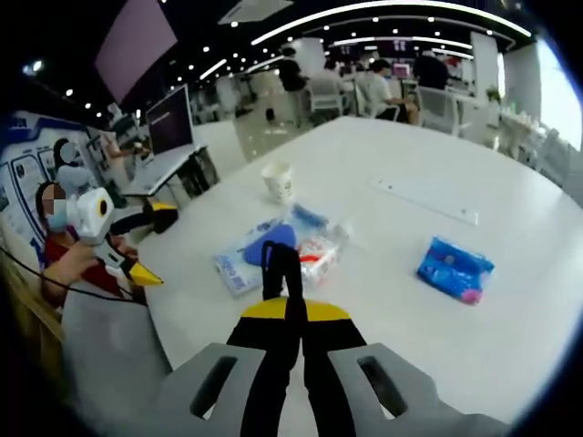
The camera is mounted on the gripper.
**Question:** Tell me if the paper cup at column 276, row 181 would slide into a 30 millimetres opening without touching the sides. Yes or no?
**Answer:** No

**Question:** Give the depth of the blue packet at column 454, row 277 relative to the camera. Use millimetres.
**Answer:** ~207 millimetres

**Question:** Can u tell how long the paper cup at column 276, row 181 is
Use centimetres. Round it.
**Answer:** ~9 centimetres

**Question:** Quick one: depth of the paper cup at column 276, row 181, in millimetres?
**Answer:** ~422 millimetres

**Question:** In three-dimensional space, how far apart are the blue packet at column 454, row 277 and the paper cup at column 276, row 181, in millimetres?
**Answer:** ~392 millimetres

